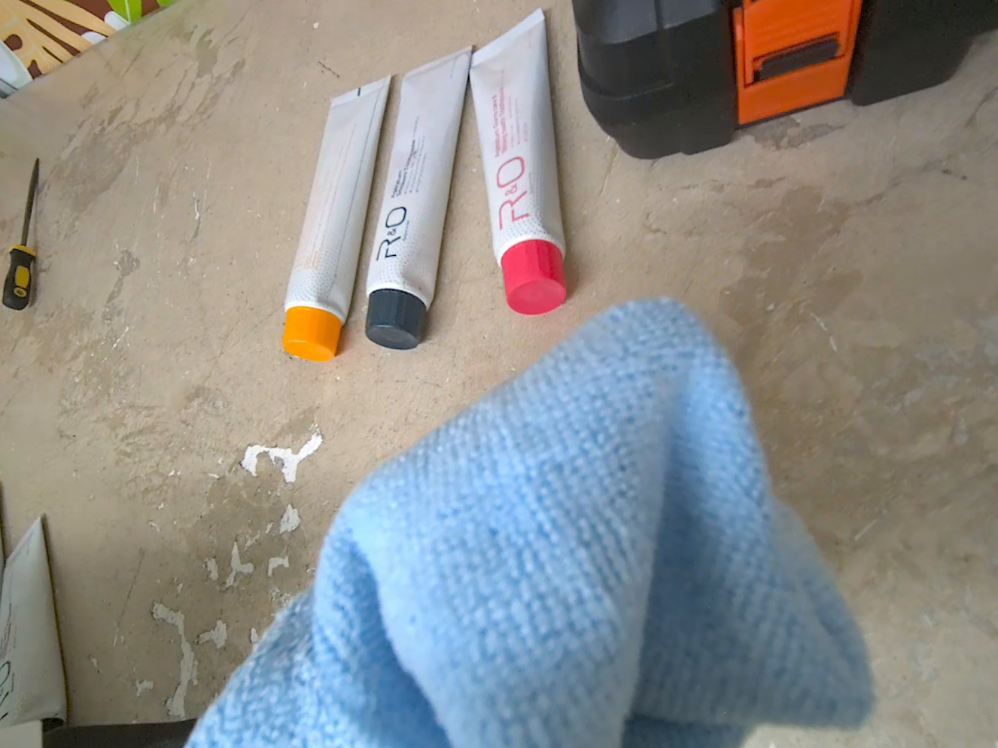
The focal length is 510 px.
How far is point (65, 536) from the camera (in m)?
0.37
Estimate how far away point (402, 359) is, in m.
0.27
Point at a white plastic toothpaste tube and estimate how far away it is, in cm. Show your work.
Location: (509, 63)
Edge pixels: (484, 166), (556, 160)
Size in pixels = sqrt((556 - 484)^2 + (166 - 160)^2) = 72 px
Real size ≈ 3.5 cm
Depth = focal length * real size / size in pixels = 510 * 3.5 / 72 = 24.8 cm
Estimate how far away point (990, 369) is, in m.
0.17
